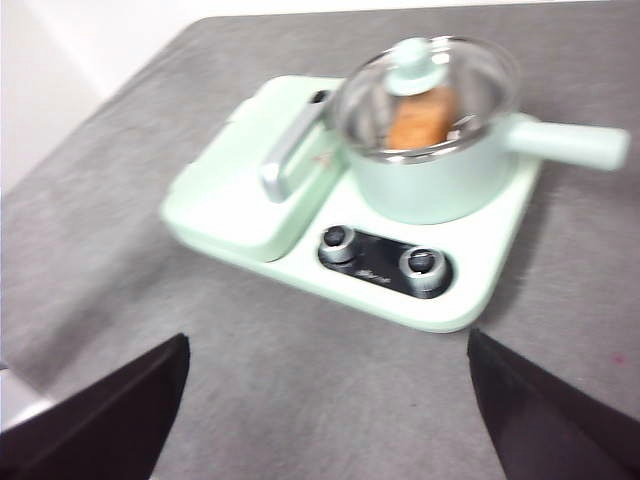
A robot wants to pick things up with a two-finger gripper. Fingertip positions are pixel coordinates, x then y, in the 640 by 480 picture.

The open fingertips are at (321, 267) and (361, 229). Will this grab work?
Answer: Yes

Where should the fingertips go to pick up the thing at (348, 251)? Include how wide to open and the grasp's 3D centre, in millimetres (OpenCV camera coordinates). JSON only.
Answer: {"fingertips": [[326, 222], [358, 271]], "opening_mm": 72, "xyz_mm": [13, 7, 425]}

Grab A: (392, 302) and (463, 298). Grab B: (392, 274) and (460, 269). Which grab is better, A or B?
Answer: B

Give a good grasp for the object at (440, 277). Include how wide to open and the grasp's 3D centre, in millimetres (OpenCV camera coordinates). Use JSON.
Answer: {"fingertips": [[392, 279], [459, 265]], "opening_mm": 56, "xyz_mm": [82, 29, 380]}

